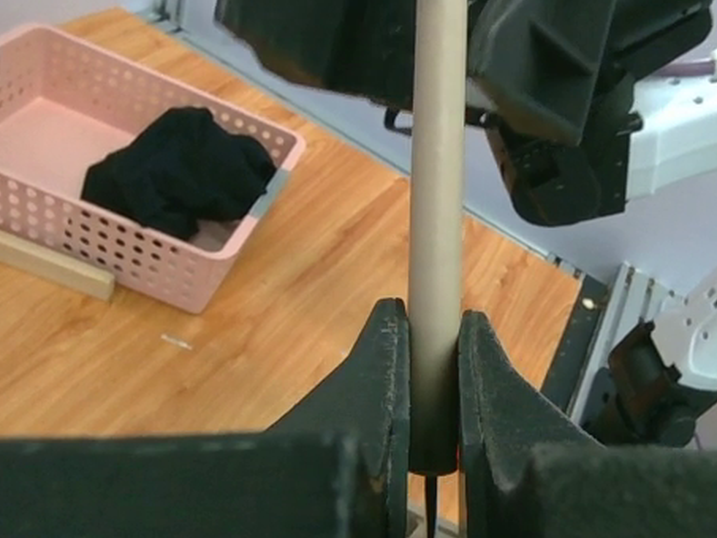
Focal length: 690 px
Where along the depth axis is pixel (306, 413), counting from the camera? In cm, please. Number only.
9.2
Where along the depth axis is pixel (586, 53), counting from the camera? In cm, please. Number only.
20.2
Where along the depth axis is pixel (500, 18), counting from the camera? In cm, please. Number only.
15.5
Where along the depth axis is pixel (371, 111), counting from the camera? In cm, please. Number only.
93.4
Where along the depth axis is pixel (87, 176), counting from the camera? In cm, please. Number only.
65.5
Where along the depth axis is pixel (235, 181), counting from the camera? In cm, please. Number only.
62.0
